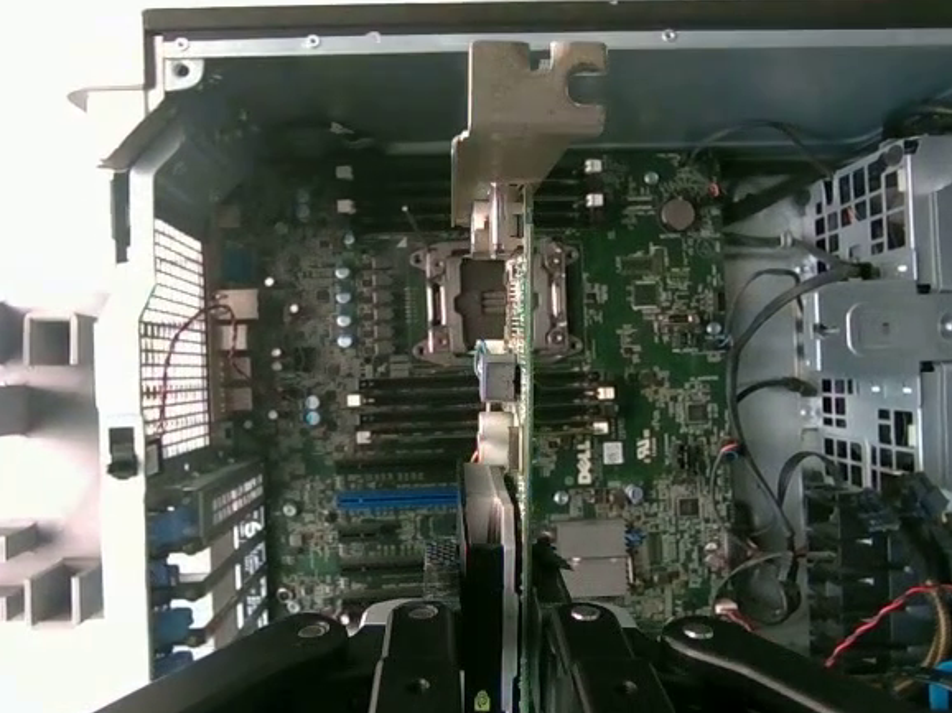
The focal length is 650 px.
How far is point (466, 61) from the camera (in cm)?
26.4
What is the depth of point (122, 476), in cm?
24.0
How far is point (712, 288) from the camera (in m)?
0.40
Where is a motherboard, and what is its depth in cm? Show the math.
Pixel: (359, 407)
Endpoints: (229, 386), (723, 389)
Apparent size = sqrt((723 - 229)^2 + (389 - 386)^2) = 494 px
Real size: about 29.7 cm
Distance from the camera = focal length * real size / apparent size = 650 * 29.7 / 494 = 39.1 cm
